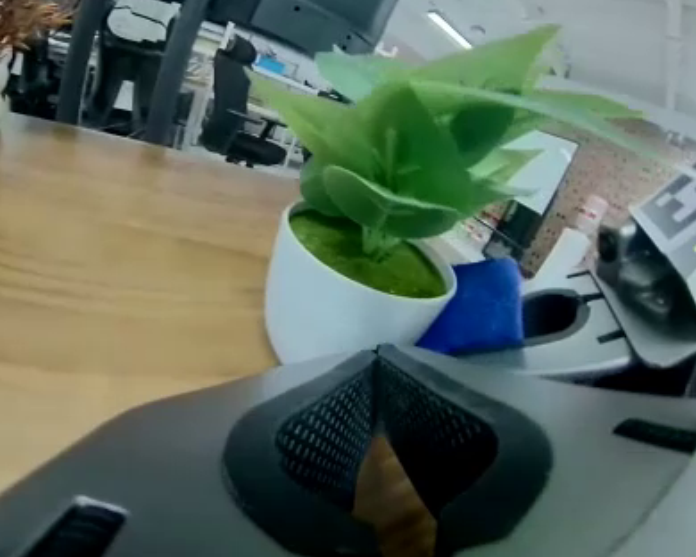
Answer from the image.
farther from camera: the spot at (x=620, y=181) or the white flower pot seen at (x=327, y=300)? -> spot at (x=620, y=181)
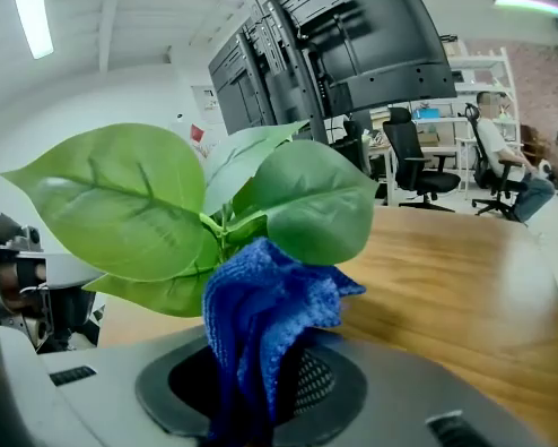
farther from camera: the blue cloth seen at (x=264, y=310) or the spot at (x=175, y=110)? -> spot at (x=175, y=110)
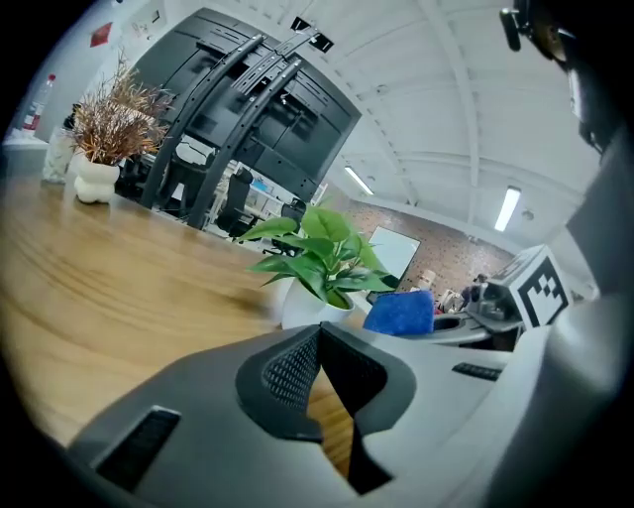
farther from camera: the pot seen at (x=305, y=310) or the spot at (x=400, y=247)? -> spot at (x=400, y=247)
